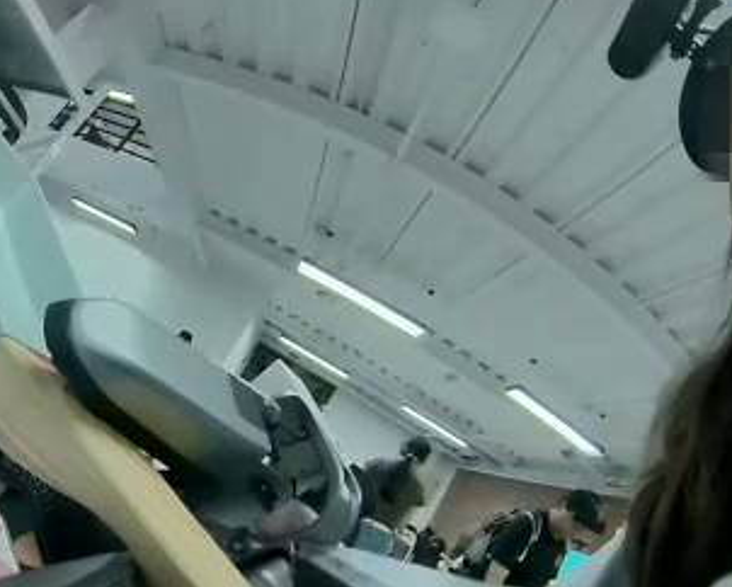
Input: The spot at (452, 200) vs the spot at (355, 168): is the first one nearer the camera? Reply YES or NO.
Output: YES
Input: distance camera the spot at (265, 163)
Give it in centimetres.
Output: 288 centimetres
Input: Which is the more faraway one, the spot at (151, 73) or the spot at (139, 37)?
Output: The spot at (151, 73)
Input: Say whether the spot at (321, 447) is located less than 40 centimetres from the camera that shot this. Reply YES or NO.
Output: YES
Input: Depth estimate for the spot at (27, 408), please. Give it in centimetres.
Output: 6 centimetres
